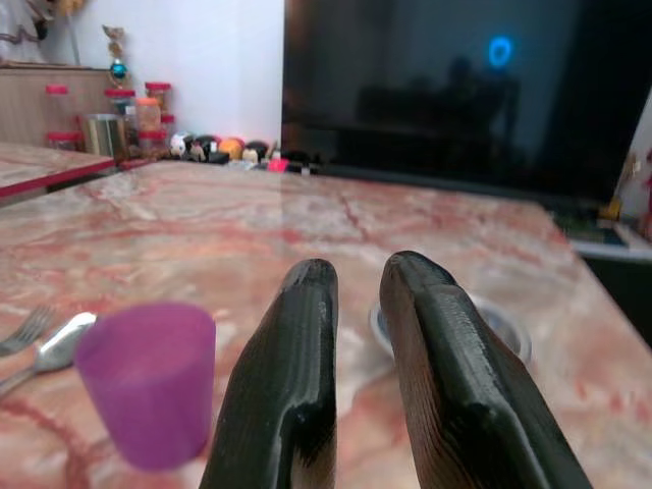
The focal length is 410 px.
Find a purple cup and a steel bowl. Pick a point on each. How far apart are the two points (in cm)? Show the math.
Purple cup: pixel (149, 381), depth ~ 21.1 cm
Steel bowl: pixel (504, 325), depth ~ 35.1 cm
Difference in the image plane ~ 24.3 cm
Depth difference = 35.1 - 21.1 = 14.0 cm
Total distance = sqrt(difference in the image plane**2 + depth difference**2) = sqrt(24.3**2 + 14.0**2) = 28.0 cm
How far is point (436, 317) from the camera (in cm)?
7.0
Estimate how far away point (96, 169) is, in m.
0.968
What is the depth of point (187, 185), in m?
0.831
